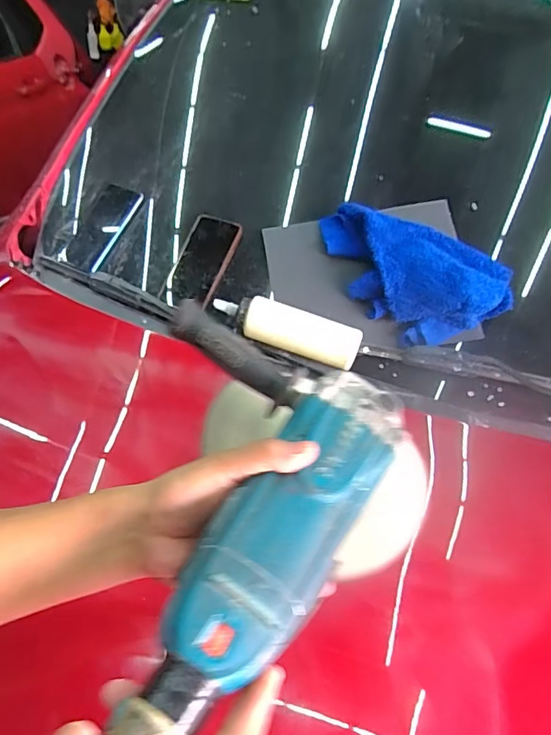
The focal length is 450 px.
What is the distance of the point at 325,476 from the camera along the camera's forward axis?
28.6 centimetres

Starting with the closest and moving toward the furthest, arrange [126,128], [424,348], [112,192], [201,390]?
1. [201,390]
2. [424,348]
3. [112,192]
4. [126,128]

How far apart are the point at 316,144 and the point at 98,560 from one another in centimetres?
91.9

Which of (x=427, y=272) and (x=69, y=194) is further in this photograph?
(x=69, y=194)

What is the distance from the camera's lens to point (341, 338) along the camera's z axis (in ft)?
1.999

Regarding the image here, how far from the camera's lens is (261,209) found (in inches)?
33.12

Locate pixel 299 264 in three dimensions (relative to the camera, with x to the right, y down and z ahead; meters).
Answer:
(0.031, -0.144, 0.726)

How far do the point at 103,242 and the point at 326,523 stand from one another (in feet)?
2.152

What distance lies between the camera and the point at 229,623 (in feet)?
0.663

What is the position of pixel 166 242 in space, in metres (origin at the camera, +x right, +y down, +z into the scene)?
(-0.180, -0.189, 0.760)

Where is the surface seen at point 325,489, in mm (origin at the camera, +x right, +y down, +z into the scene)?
(31, 80, 280)

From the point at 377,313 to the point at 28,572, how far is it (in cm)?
55.4

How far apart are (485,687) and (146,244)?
0.733m

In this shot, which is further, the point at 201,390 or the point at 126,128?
the point at 126,128

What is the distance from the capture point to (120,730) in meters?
0.163

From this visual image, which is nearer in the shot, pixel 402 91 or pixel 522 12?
pixel 402 91

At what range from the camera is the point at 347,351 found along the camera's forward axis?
61.0 centimetres

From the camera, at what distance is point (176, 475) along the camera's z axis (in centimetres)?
28.5

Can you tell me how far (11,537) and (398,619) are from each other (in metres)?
0.329

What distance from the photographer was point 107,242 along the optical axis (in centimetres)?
76.5

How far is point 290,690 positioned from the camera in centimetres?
32.7

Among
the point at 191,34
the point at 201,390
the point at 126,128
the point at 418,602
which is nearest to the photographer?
the point at 418,602

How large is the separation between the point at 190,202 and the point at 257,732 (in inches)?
32.66
